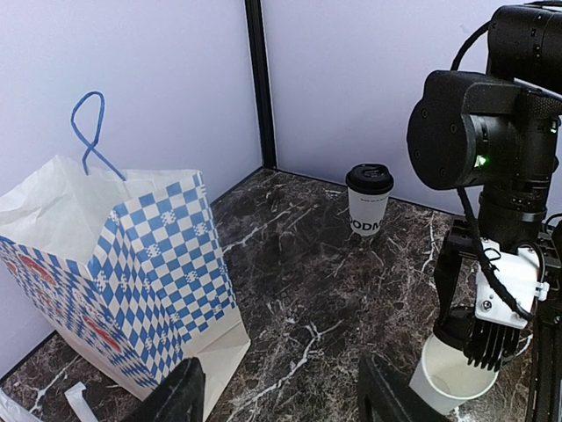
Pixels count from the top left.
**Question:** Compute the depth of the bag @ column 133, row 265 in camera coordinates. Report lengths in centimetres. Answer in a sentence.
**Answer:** By my estimate, the bag @ column 133, row 265 is 22.3 cm from the camera.

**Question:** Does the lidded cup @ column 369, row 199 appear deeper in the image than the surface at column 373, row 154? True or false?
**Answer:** false

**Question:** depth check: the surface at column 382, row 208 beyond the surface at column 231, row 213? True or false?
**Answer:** false

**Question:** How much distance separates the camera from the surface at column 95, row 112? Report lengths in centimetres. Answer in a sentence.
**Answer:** The z-distance from the camera to the surface at column 95, row 112 is 44.0 cm.

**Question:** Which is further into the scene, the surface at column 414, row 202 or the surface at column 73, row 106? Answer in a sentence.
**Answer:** As for the surface at column 414, row 202 and the surface at column 73, row 106, the farther away is the surface at column 414, row 202.

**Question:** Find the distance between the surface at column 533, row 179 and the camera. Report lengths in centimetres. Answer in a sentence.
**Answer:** The camera is separated from the surface at column 533, row 179 by 15.4 cm.

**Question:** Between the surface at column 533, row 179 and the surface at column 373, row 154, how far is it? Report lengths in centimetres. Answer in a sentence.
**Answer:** distance from the surface at column 373, row 154 to the surface at column 533, row 179 is roughly 57.8 cm

